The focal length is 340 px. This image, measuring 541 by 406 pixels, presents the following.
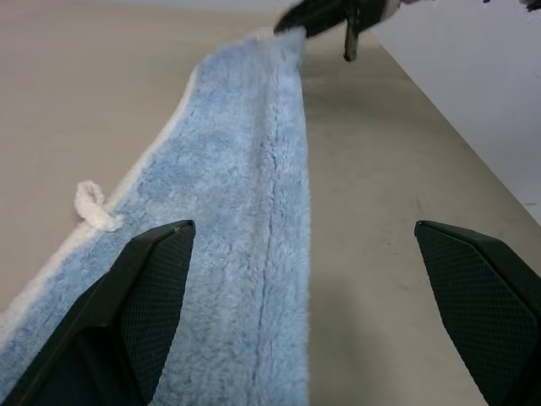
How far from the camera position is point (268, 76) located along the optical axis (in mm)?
275

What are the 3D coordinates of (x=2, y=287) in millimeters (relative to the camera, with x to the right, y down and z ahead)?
(-108, 34, 133)

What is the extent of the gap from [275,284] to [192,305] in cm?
3.3

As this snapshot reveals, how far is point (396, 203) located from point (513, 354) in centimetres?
13.7

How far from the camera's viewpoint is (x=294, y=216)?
165 mm

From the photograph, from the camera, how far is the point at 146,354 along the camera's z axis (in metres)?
0.068

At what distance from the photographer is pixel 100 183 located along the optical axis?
183 millimetres

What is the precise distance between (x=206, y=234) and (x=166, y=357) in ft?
0.259

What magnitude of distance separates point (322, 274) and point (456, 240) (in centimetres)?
7.4

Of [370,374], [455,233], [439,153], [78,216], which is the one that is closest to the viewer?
[455,233]

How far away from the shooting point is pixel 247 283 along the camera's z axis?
130mm

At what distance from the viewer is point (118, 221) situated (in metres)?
0.159

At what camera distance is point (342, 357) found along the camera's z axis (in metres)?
0.121

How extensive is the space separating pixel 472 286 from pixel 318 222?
0.336 feet

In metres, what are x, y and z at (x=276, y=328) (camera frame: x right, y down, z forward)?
(0.002, 0.044, 0.117)

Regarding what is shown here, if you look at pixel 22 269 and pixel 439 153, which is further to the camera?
pixel 439 153

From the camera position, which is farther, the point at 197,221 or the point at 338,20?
the point at 338,20

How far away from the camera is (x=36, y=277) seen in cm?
13.6

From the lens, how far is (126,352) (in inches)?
2.38

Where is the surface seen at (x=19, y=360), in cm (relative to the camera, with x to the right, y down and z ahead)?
(-8.4, 5.3, 11.1)

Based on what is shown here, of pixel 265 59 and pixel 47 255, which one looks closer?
pixel 47 255

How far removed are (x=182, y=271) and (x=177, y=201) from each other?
88mm

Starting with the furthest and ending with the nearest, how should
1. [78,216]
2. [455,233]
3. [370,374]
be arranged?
[78,216] → [370,374] → [455,233]
